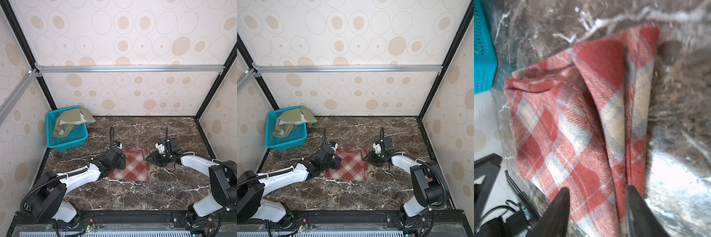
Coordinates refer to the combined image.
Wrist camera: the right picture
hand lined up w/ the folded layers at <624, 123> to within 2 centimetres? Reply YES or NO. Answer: NO.
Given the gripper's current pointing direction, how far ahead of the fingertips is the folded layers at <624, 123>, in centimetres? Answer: 3.1 centimetres.
